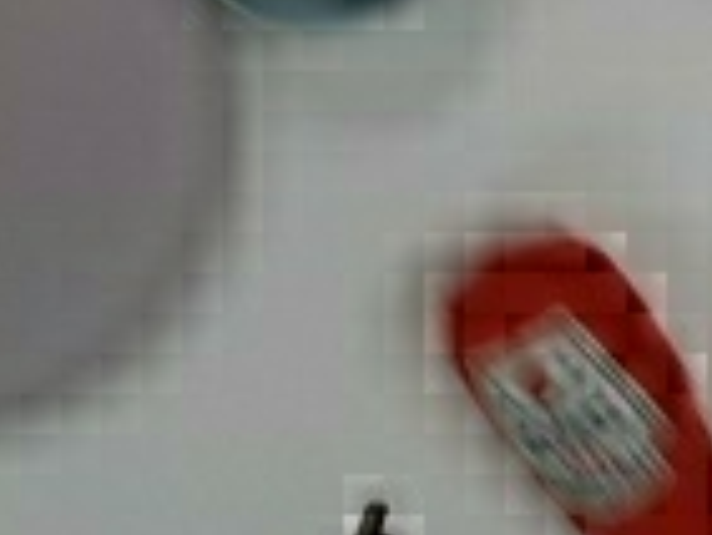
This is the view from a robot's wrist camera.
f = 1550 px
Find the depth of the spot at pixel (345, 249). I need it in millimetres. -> Approx. 601 mm.
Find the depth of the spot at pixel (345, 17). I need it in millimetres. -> Approx. 584 mm.
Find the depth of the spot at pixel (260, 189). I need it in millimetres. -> Approx. 599 mm.
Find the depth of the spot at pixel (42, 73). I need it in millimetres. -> Approx. 562 mm.
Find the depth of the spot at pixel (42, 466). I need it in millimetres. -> Approx. 607 mm.
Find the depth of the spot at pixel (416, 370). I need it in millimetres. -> Approx. 599 mm.
